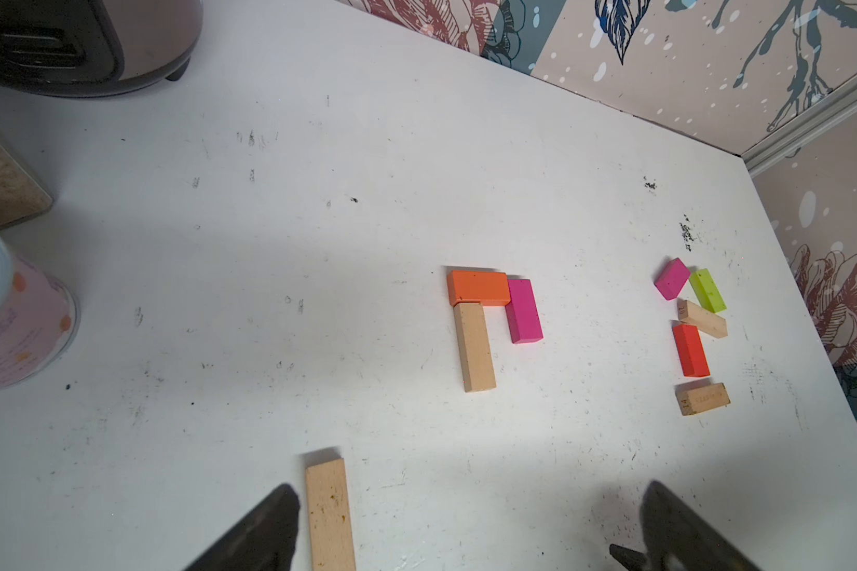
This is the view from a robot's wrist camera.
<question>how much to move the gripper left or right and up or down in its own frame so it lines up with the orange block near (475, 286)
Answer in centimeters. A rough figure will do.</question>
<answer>1cm right and 5cm down</answer>
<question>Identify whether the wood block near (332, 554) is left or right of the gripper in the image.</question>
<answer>left</answer>
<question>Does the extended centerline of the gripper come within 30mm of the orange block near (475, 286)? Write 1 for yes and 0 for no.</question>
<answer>0</answer>
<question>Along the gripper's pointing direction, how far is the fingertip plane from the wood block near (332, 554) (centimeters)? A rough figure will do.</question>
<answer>7cm</answer>
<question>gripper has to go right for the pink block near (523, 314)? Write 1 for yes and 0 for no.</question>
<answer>1</answer>
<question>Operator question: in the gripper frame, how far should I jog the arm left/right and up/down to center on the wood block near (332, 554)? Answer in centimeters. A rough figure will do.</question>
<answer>8cm left and 15cm down</answer>
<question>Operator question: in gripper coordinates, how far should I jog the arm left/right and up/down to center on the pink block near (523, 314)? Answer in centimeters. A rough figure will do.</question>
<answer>6cm right and 8cm down</answer>
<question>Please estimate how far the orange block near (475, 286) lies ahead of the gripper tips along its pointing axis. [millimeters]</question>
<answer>242mm</answer>
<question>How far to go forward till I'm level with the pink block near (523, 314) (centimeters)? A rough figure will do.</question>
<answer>24cm</answer>
